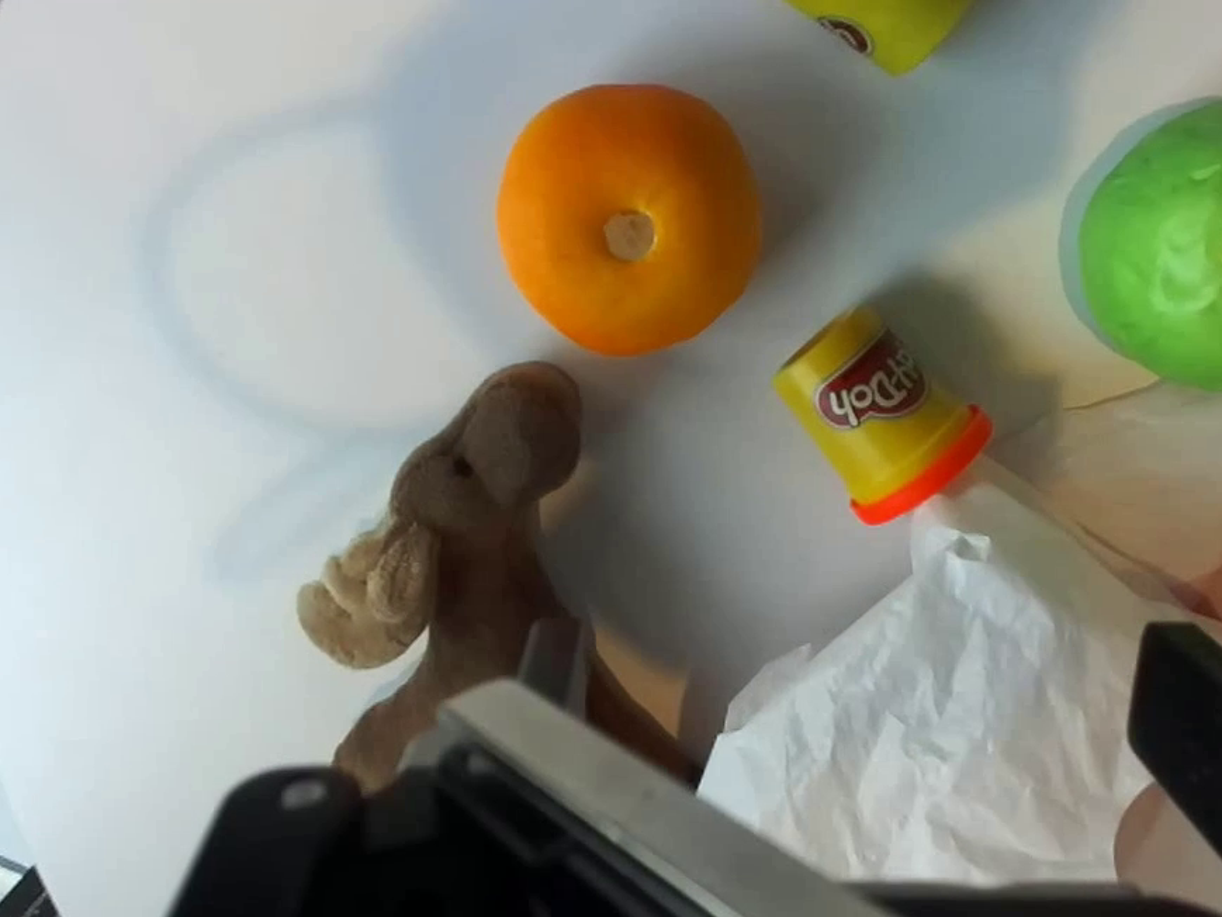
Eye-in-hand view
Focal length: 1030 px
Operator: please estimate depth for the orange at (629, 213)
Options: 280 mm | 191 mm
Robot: 280 mm
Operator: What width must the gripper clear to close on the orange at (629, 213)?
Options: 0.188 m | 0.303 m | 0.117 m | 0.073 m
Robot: 0.073 m
